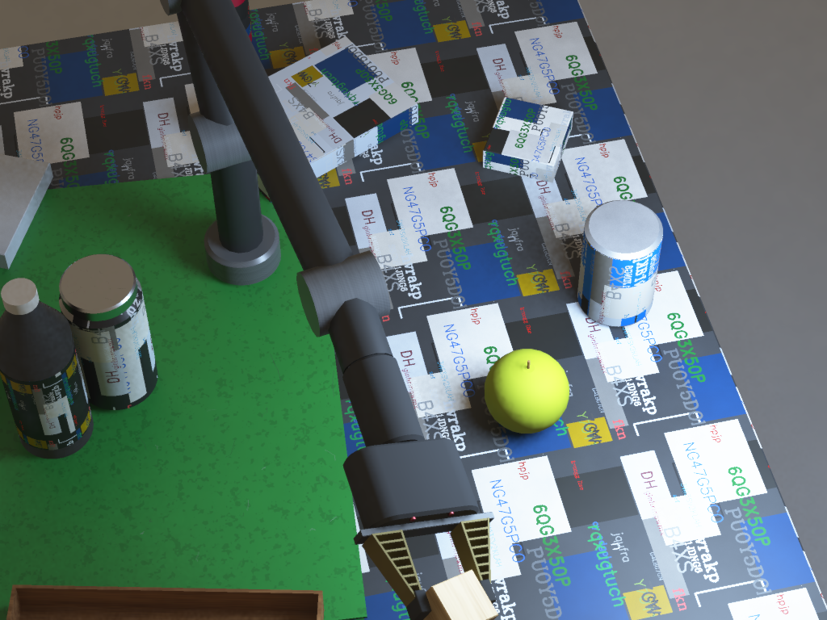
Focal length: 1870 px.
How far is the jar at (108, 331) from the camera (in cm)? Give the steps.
True size ≈ 6.8 cm
Opposite edges: (74, 340), (147, 322)
Apparent size = sqrt((147 - 74)^2 + (340 - 322)^2) = 75 px
Depth = focal length * true size / apparent size = 1870 * 6.8 / 75 = 169.5 cm
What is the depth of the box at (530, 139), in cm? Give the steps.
True size ≈ 7.8 cm
Opposite edges: (491, 131), (565, 147)
Apparent size = sqrt((565 - 491)^2 + (147 - 131)^2) = 76 px
Depth = focal length * true size / apparent size = 1870 * 7.8 / 76 = 191.9 cm
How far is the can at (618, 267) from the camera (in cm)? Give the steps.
True size ≈ 12.6 cm
Opposite edges: (613, 326), (626, 200)
Apparent size = sqrt((626 - 613)^2 + (326 - 200)^2) = 127 px
Depth = focal length * true size / apparent size = 1870 * 12.6 / 127 = 185.5 cm
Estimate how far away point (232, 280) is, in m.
1.84
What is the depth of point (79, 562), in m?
1.66
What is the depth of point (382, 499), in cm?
141.9
